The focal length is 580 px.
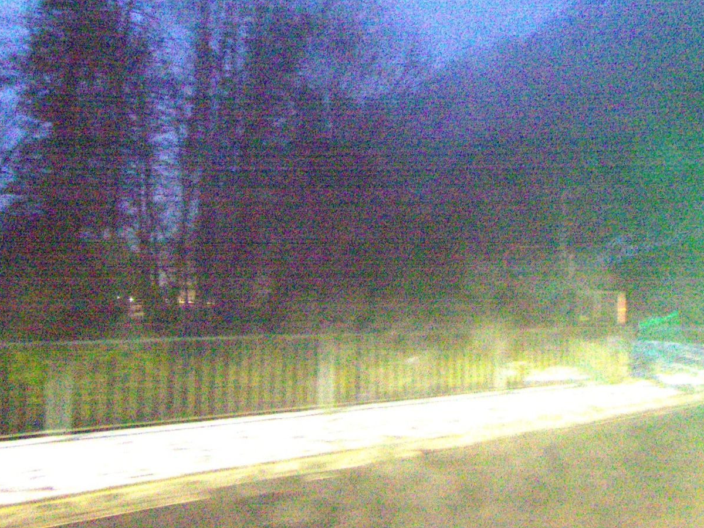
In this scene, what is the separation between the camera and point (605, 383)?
9.16 metres

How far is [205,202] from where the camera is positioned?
66.5 feet

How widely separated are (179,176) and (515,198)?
11.0 meters

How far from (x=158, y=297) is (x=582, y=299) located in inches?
340

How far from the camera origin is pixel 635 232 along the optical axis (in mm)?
57792

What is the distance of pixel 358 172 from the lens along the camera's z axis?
53.6 feet

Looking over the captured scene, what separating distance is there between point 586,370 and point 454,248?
55.1 feet

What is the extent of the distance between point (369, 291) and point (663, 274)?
4224cm

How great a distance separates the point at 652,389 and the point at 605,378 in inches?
29.2

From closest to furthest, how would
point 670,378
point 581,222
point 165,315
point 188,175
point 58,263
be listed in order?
1. point 670,378
2. point 58,263
3. point 165,315
4. point 188,175
5. point 581,222

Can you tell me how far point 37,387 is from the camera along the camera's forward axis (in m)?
10.9

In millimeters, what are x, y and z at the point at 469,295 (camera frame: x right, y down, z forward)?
(3832, 1014, 19454)

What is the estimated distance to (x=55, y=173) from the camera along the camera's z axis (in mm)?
15555

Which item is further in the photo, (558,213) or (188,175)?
(558,213)

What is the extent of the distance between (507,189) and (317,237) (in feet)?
25.9

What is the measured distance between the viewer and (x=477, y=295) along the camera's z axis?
19689mm

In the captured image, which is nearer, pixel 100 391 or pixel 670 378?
pixel 670 378

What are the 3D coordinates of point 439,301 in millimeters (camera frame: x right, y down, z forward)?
(2730, 1160, 18694)

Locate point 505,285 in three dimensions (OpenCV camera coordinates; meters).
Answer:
(5.09, 0.71, 19.84)

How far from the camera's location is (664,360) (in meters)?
12.0

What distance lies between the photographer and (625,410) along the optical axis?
26.9 ft

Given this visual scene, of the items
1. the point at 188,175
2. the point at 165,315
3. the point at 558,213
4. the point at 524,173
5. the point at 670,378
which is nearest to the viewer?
the point at 670,378

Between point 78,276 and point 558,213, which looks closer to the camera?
point 78,276
